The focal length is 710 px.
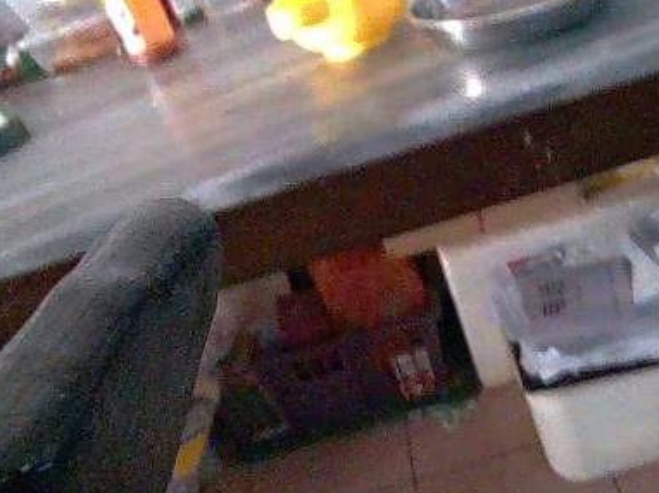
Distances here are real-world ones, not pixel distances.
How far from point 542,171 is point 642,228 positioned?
0.57 m

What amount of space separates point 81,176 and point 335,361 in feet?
2.25

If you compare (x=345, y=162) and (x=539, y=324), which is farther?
(x=539, y=324)

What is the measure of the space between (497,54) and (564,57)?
51mm

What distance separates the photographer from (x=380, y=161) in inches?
16.56

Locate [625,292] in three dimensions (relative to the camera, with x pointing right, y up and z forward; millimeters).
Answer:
(381, -59, 871)

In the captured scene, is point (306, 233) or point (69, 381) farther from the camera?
point (306, 233)

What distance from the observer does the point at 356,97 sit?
1.565 ft

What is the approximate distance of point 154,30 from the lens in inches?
28.72

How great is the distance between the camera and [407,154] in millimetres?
419

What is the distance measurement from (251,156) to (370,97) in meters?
0.09

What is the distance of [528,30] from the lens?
0.44 metres

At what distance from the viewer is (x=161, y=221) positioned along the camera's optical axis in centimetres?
9.4

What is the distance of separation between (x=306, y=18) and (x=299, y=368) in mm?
732

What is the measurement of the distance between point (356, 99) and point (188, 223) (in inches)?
15.48

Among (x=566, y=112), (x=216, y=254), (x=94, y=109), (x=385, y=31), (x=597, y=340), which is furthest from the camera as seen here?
(x=597, y=340)

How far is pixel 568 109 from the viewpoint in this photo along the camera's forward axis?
0.40 meters

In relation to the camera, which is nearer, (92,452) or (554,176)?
(92,452)

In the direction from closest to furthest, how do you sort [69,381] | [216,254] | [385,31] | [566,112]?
[69,381], [216,254], [566,112], [385,31]

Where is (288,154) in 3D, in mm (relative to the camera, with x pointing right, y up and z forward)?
(-24, 58, 437)

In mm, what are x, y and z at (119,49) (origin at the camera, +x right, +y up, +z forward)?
(-237, 226, 810)

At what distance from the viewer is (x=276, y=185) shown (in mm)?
428

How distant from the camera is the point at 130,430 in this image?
74 millimetres
